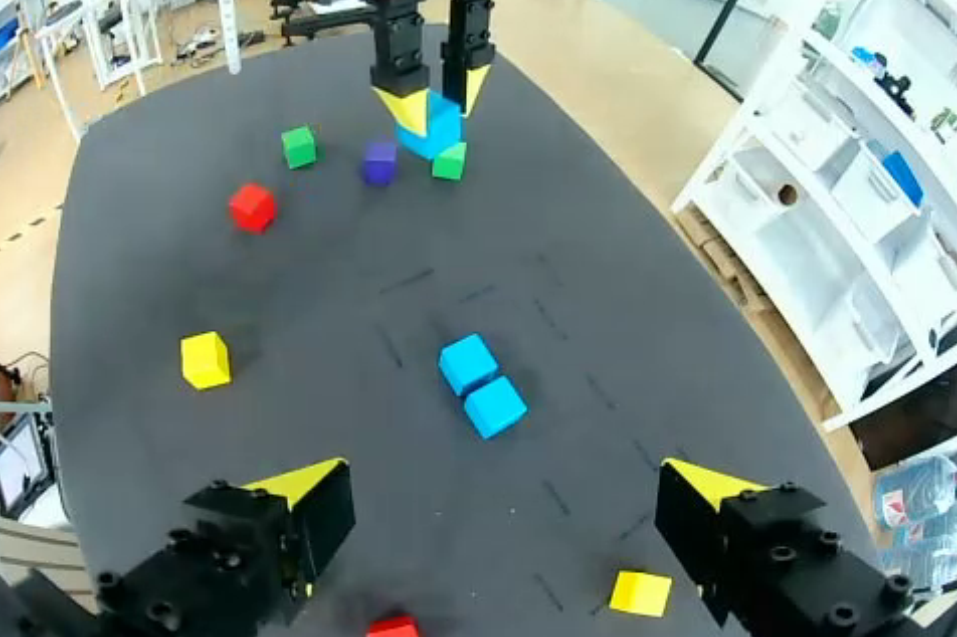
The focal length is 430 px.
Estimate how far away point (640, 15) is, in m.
3.000
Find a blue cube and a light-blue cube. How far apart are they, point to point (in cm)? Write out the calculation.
Blue cube: pixel (469, 362), depth ≈ 29.9 cm
Light-blue cube: pixel (495, 406), depth ≈ 28.7 cm
Gap in the image plane ≈ 3.5 cm
Depth gap = 29.9 − 28.7 = 1.2 cm
Total distance = √(gap in the image plane² + depth gap²) = √(3.5² + 1.2²) = 3.7 cm
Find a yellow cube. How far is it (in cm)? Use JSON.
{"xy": [206, 356], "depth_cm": 24.3}
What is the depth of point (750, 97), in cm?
118.0
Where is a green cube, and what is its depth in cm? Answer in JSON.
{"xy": [298, 141], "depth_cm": 36.4}
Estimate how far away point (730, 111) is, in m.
2.548
